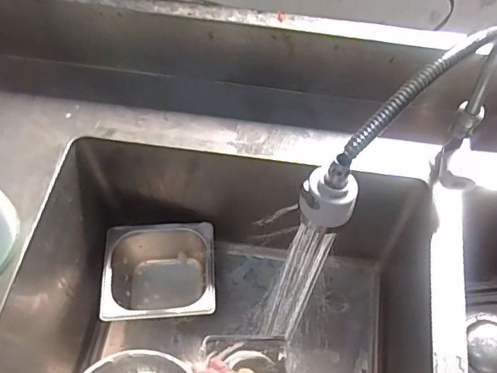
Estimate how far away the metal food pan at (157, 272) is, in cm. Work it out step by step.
Edges: (102, 272), (214, 272)
Actual size: about 19.5 cm
Size in pixels = 214 - 102 = 112 px
Focal length: about 480 px
Depth = focal length * actual size / size in pixels = 480 * 19.5 / 112 = 83.6 cm
